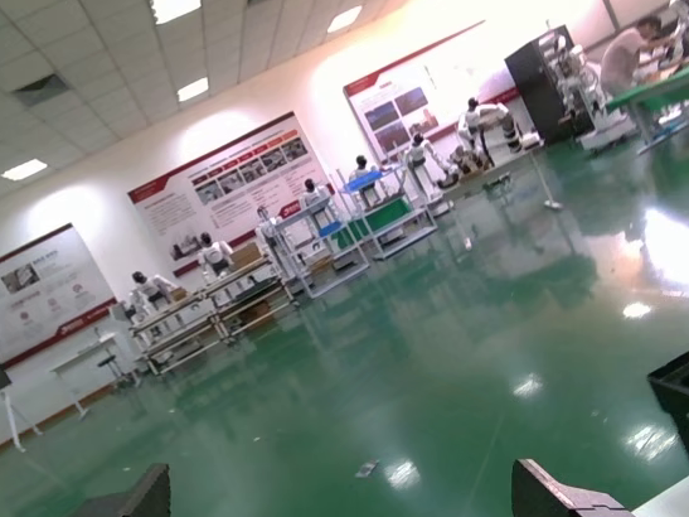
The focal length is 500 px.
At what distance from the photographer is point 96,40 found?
4694 mm

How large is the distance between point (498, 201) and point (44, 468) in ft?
20.21

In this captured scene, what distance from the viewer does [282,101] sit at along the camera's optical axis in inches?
307.48

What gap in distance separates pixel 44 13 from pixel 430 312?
398.4 cm

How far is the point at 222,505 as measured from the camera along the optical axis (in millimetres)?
2603

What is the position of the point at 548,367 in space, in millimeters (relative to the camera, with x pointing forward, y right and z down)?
(2360, 965, 516)

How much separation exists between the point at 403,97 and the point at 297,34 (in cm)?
209.9

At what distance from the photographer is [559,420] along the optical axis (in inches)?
76.49

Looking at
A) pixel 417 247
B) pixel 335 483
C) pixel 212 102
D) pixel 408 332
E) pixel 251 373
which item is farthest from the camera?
pixel 212 102

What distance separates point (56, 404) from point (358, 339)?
5476 millimetres

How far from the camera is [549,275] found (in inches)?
136.03

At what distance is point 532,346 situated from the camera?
2.64 m

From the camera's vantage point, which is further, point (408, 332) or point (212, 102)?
point (212, 102)

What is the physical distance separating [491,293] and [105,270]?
5.92 meters

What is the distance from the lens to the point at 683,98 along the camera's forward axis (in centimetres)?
489.1

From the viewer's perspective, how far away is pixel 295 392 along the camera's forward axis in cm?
367.8

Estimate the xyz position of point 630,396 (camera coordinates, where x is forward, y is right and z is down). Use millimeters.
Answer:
(1880, 1076, 520)

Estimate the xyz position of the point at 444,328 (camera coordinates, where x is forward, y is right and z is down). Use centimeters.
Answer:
(348.3, 69.4, 49.0)

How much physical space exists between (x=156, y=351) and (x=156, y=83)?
3427 mm

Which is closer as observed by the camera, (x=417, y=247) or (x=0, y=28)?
(x=0, y=28)

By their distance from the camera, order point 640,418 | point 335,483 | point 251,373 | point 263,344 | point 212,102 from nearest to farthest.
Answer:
1. point 640,418
2. point 335,483
3. point 251,373
4. point 263,344
5. point 212,102

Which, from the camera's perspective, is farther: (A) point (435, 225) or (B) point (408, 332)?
(A) point (435, 225)

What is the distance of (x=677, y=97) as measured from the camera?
194.22 inches
